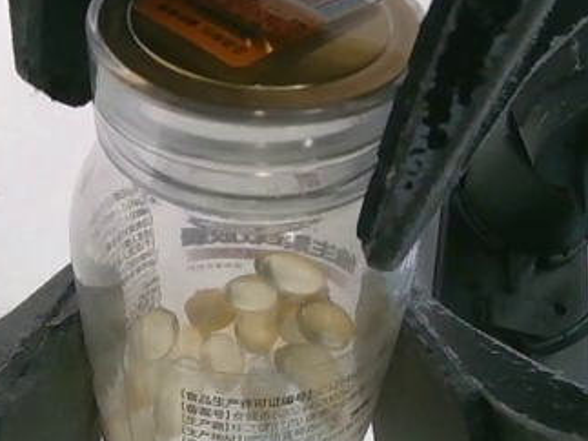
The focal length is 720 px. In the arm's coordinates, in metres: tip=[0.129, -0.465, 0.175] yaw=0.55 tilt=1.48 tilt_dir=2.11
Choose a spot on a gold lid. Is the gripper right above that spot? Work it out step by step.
Gold lid: pixel (259, 28)
Spot straight below the gripper: (241, 277)
Error right in the picture ≈ -0.006 m (measured in the arm's xy plane; from this camera angle, the point appears right of the landing spot)
Error up in the picture ≈ -0.010 m (measured in the arm's xy plane; from this camera angle, the point appears above the landing spot)
Picture right, in the arm's axes = (cos(yaw), sin(yaw)) = (cos(0.55), sin(0.55)) = (0.853, 0.523)
Picture up, in the arm's axes = (-sin(yaw), cos(yaw)) = (-0.523, 0.853)
Move = error right × picture right + error up × picture up = -0.006 × (0.853, 0.523) + (-0.010) × (-0.523, 0.853) = (0.000, -0.012) m
Target = tip + move = (0.129, -0.465) + (0.000, -0.012) = (0.129, -0.477) m
Distance to move = √(0.000² + (-0.012)²) = 0.012 m
Lined up (within 0.02 m)? 0.012 < 0.02, so yes
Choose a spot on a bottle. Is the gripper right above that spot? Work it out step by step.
Bottle: pixel (243, 321)
Spot straight below the gripper: (241, 277)
Error right in the picture ≈ -0.005 m
Error up in the picture ≈ -0.032 m
Picture right, in the arm's axes = (cos(yaw), sin(yaw)) = (cos(0.55), sin(0.55)) = (0.853, 0.523)
Picture up, in the arm's axes = (-sin(yaw), cos(yaw)) = (-0.523, 0.853)
Move = error right × picture right + error up × picture up = -0.005 × (0.853, 0.523) + (-0.032) × (-0.523, 0.853) = (0.012, -0.030) m
Target = tip + move = (0.129, -0.465) + (0.012, -0.030) = (0.141, -0.495) m
Distance to move = √(0.012² + (-0.030)²) = 0.032 m
Lined up (within 0.02 m)? 0.032 ≥ 0.02, so no
